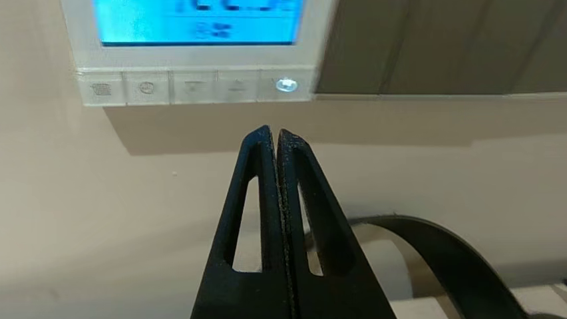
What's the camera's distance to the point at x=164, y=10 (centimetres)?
13.4 cm
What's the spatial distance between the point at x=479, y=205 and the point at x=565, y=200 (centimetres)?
6.5 cm
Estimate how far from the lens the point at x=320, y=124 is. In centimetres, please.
20.9 cm
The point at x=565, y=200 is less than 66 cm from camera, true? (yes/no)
yes
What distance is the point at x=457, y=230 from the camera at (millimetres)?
313 mm
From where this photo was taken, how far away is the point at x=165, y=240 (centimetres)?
25.6 cm
